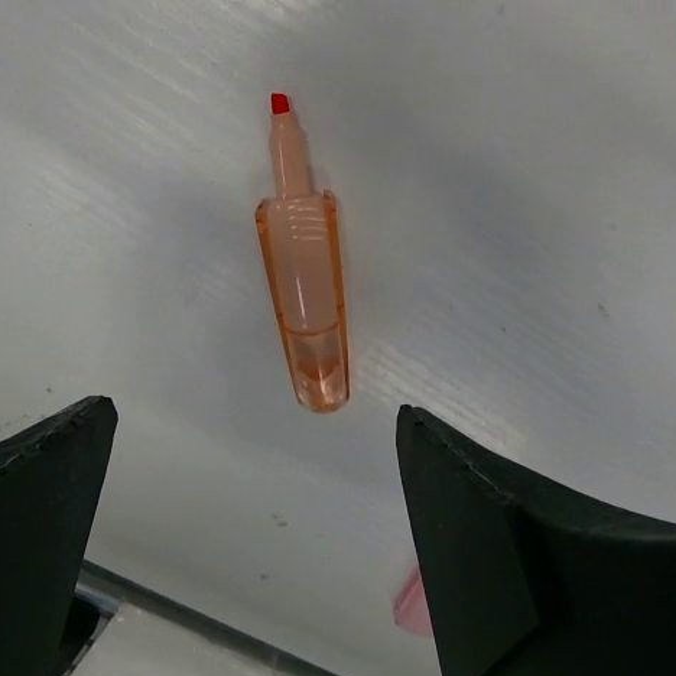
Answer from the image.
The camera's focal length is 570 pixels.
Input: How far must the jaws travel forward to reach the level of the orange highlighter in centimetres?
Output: 7.0 centimetres.
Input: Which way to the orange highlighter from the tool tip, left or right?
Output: Right.
